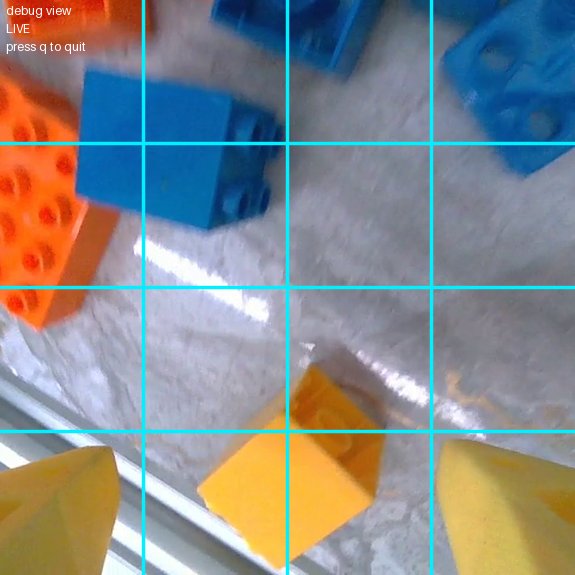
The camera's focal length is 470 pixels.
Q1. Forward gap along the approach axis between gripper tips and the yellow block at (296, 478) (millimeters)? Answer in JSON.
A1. {"result_mm": 16}

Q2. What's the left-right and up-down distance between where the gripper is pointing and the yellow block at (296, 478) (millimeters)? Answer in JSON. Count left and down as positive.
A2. {"left_mm": -5, "down_mm": 22}

